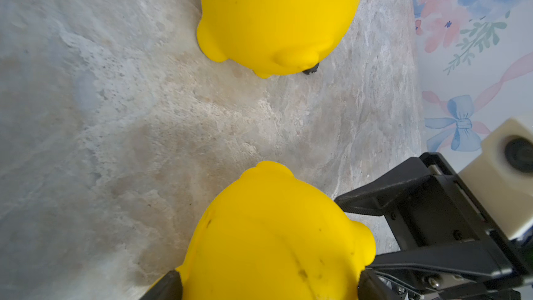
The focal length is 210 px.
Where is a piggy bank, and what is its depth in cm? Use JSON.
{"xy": [276, 19], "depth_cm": 10.5}
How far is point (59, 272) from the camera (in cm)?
10.2
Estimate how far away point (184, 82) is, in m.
0.143
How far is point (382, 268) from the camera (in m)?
0.137
